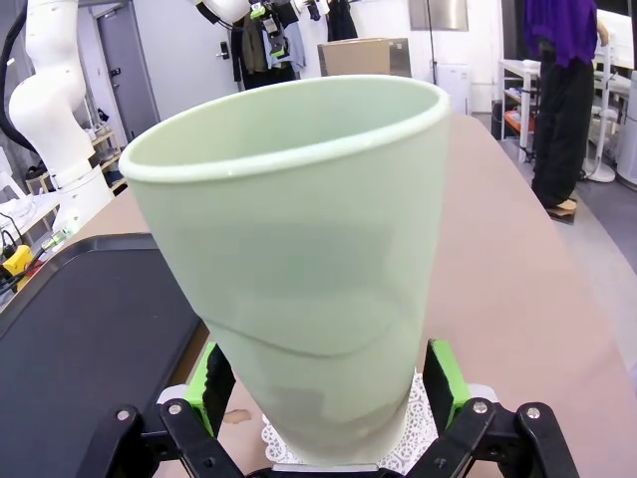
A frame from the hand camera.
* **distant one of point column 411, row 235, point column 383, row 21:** point column 383, row 21
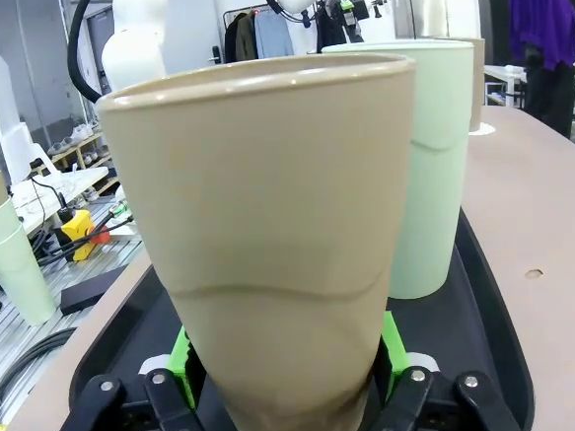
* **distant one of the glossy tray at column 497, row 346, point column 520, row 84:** point column 520, row 84
